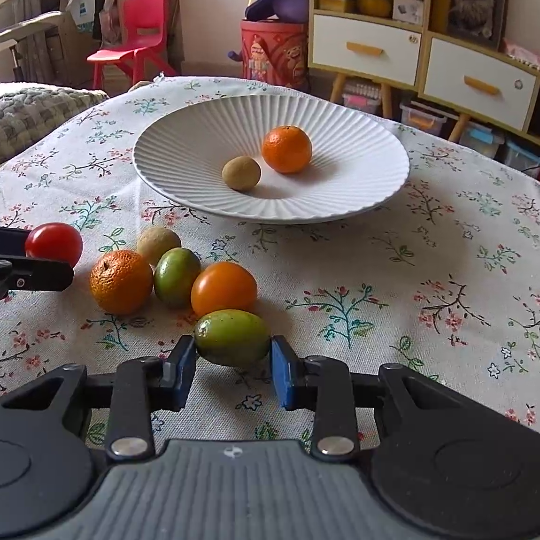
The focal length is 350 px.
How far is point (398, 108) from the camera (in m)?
1.036
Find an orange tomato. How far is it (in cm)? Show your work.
Position in the image: (225, 285)
Edge pixels: (191, 292), (256, 283)
Apparent span = √((256 − 191)² + (292 − 283)²) = 66 px
Actual span ≈ 3.3 cm
Distance from the camera = focal length × actual span ÷ apparent span = 350 × 3.3 ÷ 66 = 17.5 cm
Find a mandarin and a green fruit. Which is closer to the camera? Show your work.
Mandarin: pixel (285, 148), depth ≈ 25.9 cm
Green fruit: pixel (235, 338), depth ≈ 13.4 cm
Depths: 13.4 < 25.9
Answer: green fruit
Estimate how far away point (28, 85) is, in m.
0.427
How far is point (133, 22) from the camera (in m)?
1.254
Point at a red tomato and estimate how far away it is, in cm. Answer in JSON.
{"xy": [58, 241], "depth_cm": 19.0}
